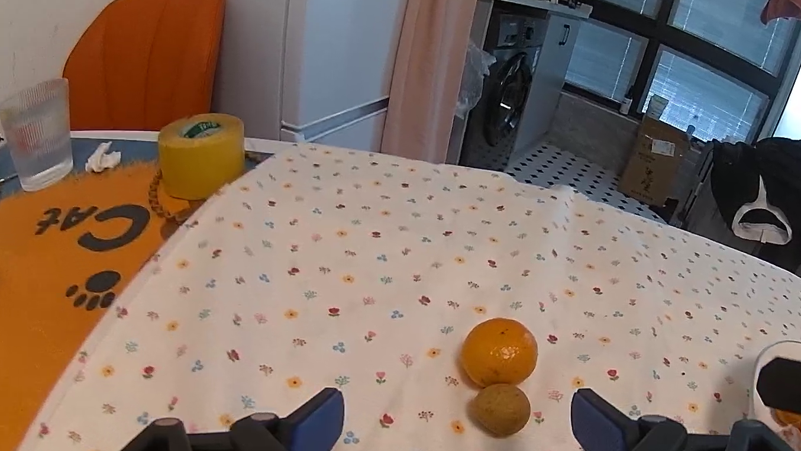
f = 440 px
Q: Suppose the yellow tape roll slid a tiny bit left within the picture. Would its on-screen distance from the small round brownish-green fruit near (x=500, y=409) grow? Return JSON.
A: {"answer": "yes"}
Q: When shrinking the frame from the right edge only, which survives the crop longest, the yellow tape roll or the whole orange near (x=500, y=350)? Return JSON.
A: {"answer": "the yellow tape roll"}
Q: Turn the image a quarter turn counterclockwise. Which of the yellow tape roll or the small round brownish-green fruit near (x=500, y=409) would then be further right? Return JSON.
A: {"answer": "the small round brownish-green fruit"}
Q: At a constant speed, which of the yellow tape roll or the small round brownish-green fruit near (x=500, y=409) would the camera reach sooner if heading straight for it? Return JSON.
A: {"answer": "the small round brownish-green fruit"}
